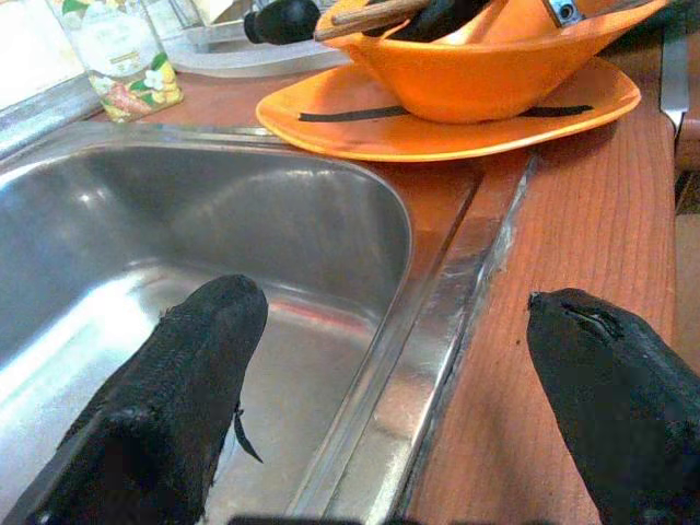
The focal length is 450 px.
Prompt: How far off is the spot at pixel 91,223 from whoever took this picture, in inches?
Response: 15.7 in

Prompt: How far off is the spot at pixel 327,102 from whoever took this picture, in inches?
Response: 12.4 in

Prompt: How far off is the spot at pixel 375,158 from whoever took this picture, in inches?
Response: 8.6 in

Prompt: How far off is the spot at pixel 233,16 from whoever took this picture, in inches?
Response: 19.6 in

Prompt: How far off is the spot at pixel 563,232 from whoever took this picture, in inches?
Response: 7.7 in

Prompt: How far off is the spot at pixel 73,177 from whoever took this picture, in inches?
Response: 14.7 in

